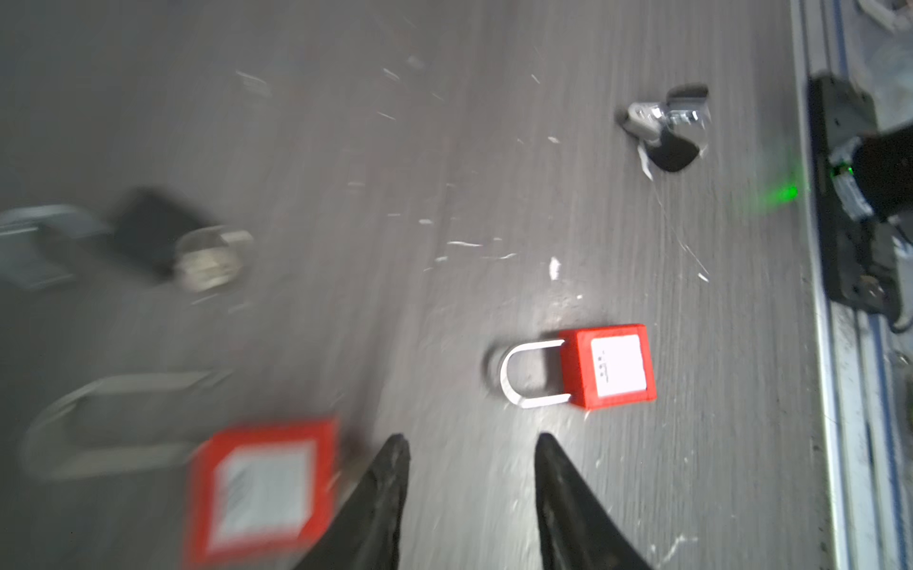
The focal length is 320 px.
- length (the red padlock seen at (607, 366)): 0.082 m
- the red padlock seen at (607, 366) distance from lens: 0.167 m
